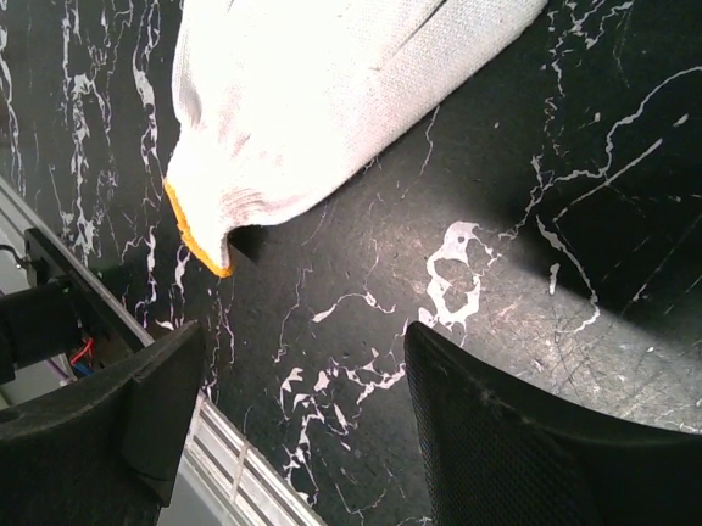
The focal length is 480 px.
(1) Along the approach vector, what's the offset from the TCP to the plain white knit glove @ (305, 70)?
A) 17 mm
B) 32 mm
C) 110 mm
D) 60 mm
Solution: C) 110 mm
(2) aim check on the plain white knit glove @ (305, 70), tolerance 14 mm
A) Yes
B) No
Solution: B) No
